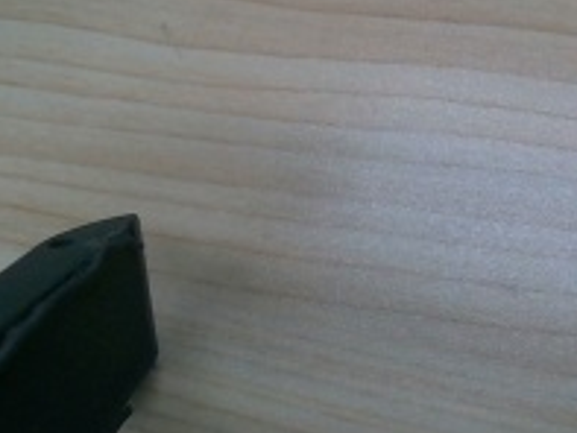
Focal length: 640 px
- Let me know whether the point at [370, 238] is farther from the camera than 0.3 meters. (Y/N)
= N.
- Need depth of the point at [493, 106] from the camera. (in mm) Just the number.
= 120
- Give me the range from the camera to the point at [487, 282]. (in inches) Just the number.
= 4.3
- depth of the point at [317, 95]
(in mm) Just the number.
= 128
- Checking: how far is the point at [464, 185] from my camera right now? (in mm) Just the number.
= 115
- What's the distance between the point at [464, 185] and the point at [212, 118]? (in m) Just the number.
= 0.051
